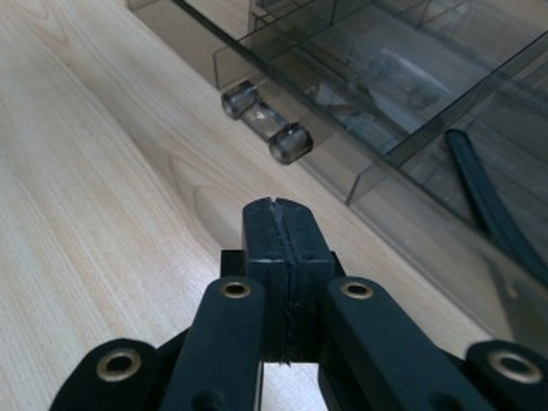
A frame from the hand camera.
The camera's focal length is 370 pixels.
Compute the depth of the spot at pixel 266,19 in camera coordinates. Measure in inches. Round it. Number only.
9
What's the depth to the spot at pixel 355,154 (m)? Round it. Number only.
0.11
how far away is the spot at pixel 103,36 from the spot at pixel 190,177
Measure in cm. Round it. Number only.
15
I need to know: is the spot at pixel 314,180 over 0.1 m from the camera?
yes
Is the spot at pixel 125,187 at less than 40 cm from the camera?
yes
